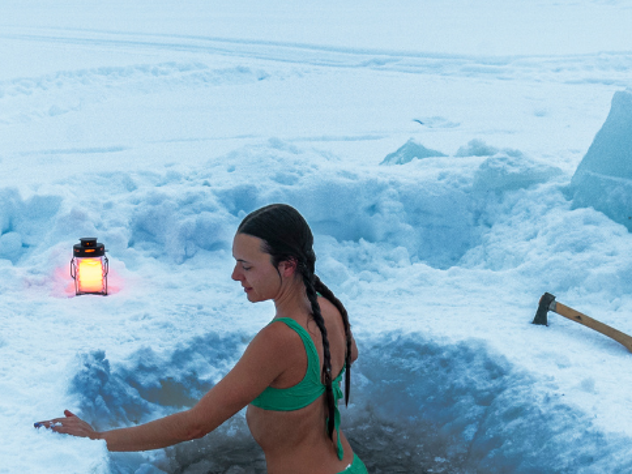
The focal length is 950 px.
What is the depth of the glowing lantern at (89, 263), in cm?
474.2
